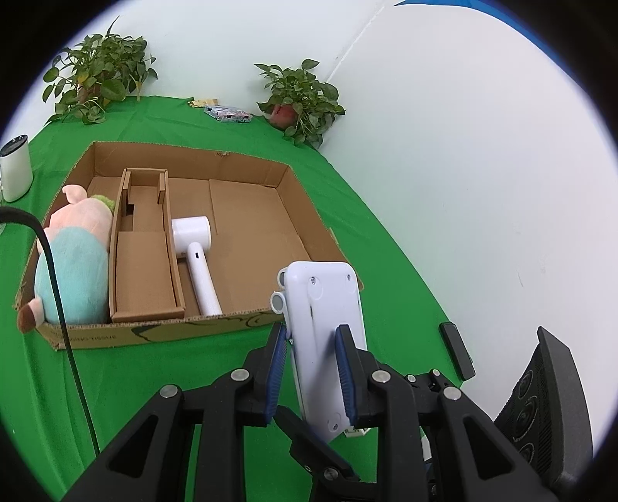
The estimated depth of pixel (132,384) from the camera is 174 mm.
Relative to the camera, pixel (116,350) sits at a depth of 184 mm.
The camera is separated from pixel (266,91) by 906 mm.
